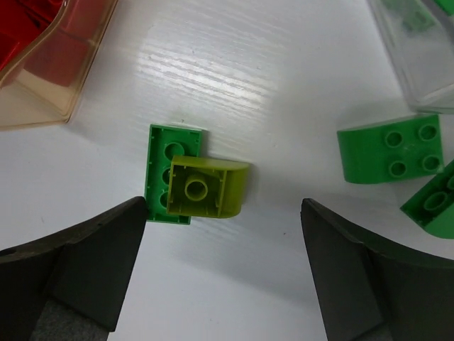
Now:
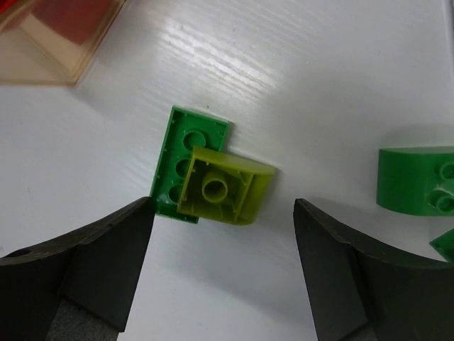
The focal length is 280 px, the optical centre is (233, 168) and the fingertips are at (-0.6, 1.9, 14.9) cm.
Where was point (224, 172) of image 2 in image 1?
[202, 173]
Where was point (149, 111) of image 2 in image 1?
[133, 133]
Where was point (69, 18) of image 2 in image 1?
[55, 67]
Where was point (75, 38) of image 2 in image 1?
[63, 82]
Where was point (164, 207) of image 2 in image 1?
[159, 214]
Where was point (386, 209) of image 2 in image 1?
[353, 184]
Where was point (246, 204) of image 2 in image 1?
[226, 198]
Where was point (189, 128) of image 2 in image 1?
[168, 141]
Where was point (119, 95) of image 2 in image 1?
[106, 123]
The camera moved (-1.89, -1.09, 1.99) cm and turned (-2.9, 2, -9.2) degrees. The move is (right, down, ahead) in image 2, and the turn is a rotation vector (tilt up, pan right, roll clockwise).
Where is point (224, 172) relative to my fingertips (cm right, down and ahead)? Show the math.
Match in image 1: (202, 173)
Lens distortion: small
Without the rotation = (202, 173) rotated by (2.9, -2, 9.2) degrees = (193, 153)
Parallax in x = 193 - 224 = -31 px
Pixels from centre = 193 - 233 = -40 px
Depth = (focal length * move right - pixels from centre * move ahead) / parallax = (280 * (-1.89) - (-40) * 1.99) / (-31) = (-529.2 - (-79.6)) / (-31) = -449.6 / (-31) = 14.5 cm
Right of the camera = (x - centre x) * depth / focal length = (224 - 233) * 14.5 / 280 = -0.5 cm
Down from the camera = (y - centre y) * depth / focal length = (172 - 168) * 14.5 / 280 = 0.2 cm
From the fingertips = (right, down, depth) - fingertips = (-0.5, 0.2, 14.5) - (-0.6, 1.9, 14.9) = (0.1, -1.7, -0.4) cm
Between the fingers? maybe
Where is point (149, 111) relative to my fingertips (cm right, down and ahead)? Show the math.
Match in image 1: (133, 133)
Lens distortion: small
Without the rotation = (133, 133) rotated by (2.9, -2, 9.2) degrees = (129, 101)
Parallax in x = 129 - 149 = -20 px
Pixels from centre = 129 - 233 = -104 px
Depth = (focal length * move right - pixels from centre * move ahead) / parallax = (280 * (-1.89) - (-104) * 1.99) / (-20) = (-529.2 - (-206.96)) / (-20) = -322.24 / (-20) = 16.1 cm
Right of the camera = (x - centre x) * depth / focal length = (149 - 233) * 16.1 / 280 = -4.8 cm
Down from the camera = (y - centre y) * depth / focal length = (111 - 168) * 16.1 / 280 = -3.3 cm
From the fingertips = (right, down, depth) - fingertips = (-4.8, -3.3, 16.1) - (-0.6, 1.9, 14.9) = (-4.2, -5.2, 1.2) cm
Between the fingers? no
